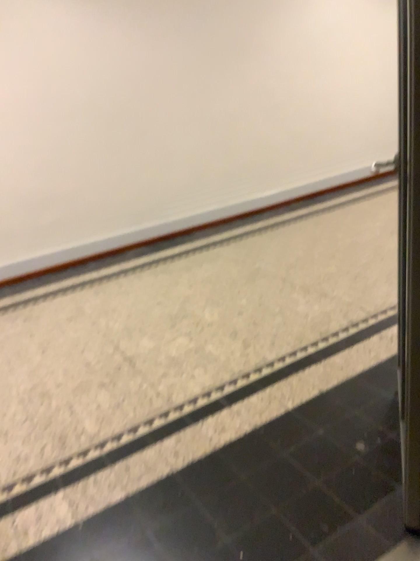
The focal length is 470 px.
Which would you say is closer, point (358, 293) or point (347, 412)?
point (347, 412)

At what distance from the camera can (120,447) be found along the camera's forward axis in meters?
2.08

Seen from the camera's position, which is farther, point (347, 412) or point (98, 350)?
point (98, 350)

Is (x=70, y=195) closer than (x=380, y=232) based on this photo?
No

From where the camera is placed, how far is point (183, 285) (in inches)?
153

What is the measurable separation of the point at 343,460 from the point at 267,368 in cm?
83

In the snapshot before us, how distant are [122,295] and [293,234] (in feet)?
6.04

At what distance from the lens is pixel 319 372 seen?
2.42 m

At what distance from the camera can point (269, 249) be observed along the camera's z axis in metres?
4.53

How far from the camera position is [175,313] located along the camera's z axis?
3.34 meters

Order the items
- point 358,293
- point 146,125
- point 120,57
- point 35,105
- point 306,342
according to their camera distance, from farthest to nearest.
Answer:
1. point 146,125
2. point 120,57
3. point 35,105
4. point 358,293
5. point 306,342

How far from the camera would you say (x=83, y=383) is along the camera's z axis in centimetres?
262

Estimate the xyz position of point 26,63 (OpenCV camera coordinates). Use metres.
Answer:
(-1.61, -1.85, 4.16)

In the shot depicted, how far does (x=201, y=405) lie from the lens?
7.54 feet

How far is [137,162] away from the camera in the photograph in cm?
491

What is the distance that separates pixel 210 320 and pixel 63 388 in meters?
1.04

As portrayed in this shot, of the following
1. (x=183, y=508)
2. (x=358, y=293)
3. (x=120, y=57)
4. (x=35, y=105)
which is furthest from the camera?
(x=120, y=57)

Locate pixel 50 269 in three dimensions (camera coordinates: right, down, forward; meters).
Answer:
(-1.56, -0.05, 4.63)

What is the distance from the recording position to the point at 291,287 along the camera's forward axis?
3.53 m

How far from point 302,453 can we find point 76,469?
954mm

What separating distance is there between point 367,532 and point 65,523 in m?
1.06

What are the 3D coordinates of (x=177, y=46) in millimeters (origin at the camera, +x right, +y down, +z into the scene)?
(-325, -2332, 4832)

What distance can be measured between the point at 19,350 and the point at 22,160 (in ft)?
6.65
